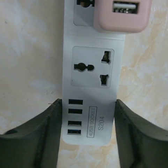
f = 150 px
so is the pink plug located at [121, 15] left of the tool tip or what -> No
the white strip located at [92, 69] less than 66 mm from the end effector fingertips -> Yes
